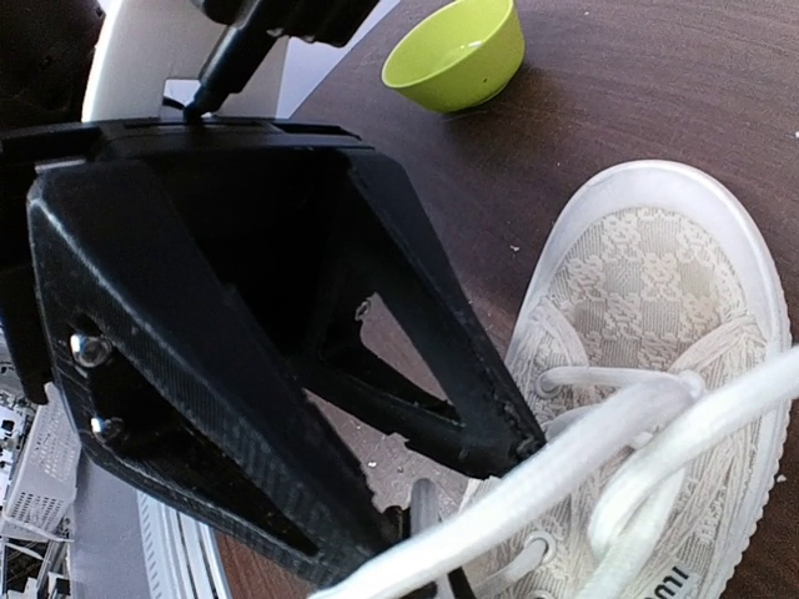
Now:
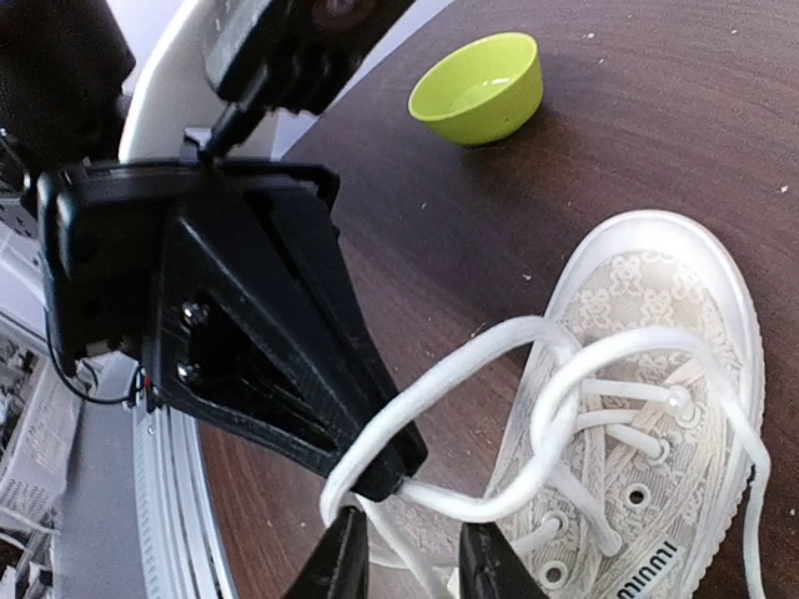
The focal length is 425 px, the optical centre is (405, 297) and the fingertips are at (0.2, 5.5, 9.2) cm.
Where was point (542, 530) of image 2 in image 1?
[525, 556]
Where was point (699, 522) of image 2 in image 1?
[718, 539]
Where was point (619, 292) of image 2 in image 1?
[614, 258]
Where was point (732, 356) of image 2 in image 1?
[754, 330]
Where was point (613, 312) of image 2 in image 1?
[609, 282]
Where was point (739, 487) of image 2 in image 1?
[766, 487]
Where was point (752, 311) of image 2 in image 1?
[775, 274]
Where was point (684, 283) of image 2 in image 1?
[692, 243]
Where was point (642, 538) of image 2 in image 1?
[646, 562]
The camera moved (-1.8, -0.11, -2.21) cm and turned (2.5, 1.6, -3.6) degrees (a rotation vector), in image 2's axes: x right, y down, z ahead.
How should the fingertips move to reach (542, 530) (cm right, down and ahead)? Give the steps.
Same point in image 1: (525, 556)
Lens distortion: significant, but it mostly cancels in the depth
With the camera's turn undone = (525, 556) rotated by (-2.5, -1.6, 3.6) degrees = (498, 587)
Disparity in y = 587 − 530 = 57 px
Pixels from centre = 587 − 297 = 290 px
Depth = (focal length × move down − pixels from centre × move ahead) / disparity = (425 × (-0.11) − 290 × (-2.21)) / 57 = (-46.75 − (-640.9)) / 57 = 594.15 / 57 = 10.4 cm
Right of the camera ≈ 3.9 cm
Down from the camera ≈ 6.7 cm
From the fingertips = (right, down, depth) − fingertips = (3.9, 6.7, 10.4) − (0.2, 5.5, 9.2) = (3.7, 1.2, 1.2) cm
Would the fingertips close on that exact spot? maybe
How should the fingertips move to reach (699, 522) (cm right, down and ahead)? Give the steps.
Same point in image 1: (718, 539)
Lens distortion: too large to triangulate
Depth by eye ≈ 9.1 cm
Right of the camera ≈ 8.7 cm
Down from the camera ≈ 6.6 cm
From the fingertips = (right, down, depth) − fingertips = (8.7, 6.6, 9.1) − (0.2, 5.5, 9.2) = (8.5, 1.1, -0.1) cm
Would the fingertips close on that exact spot? no
